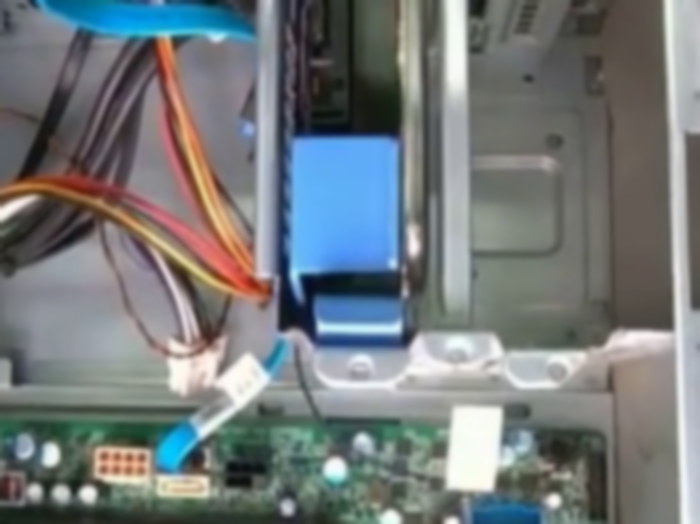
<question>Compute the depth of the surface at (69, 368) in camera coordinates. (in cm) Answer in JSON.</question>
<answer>{"value_cm": 33.4}</answer>
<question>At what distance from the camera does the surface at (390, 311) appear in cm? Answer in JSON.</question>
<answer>{"value_cm": 17.3}</answer>
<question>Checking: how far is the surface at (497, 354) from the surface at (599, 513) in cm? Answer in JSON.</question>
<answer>{"value_cm": 14.9}</answer>
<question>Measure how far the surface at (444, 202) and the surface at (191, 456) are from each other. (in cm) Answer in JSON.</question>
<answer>{"value_cm": 15.4}</answer>
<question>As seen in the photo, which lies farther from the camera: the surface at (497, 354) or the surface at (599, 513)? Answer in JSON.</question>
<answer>{"value": "surface at (599, 513)"}</answer>
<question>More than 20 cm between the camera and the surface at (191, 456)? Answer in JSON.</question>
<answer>{"value": true}</answer>
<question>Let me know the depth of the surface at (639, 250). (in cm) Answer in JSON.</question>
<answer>{"value_cm": 29.5}</answer>
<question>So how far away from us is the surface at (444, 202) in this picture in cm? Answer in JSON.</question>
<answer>{"value_cm": 18.5}</answer>
